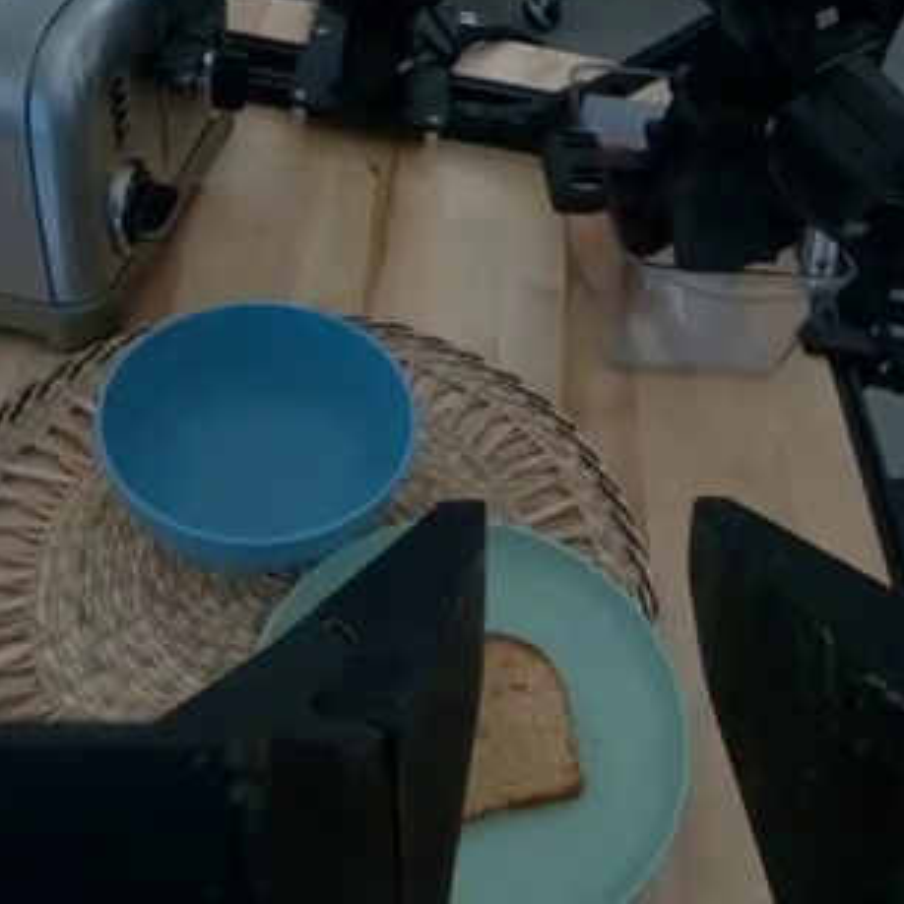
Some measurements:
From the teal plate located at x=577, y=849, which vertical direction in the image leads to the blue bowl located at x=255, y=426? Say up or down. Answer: Up.
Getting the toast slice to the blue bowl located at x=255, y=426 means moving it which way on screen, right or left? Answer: Left.
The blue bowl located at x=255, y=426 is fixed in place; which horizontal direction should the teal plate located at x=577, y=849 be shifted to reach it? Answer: Left.
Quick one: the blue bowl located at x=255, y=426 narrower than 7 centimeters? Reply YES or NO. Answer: NO.
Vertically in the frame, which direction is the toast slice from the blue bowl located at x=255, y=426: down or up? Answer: Down.
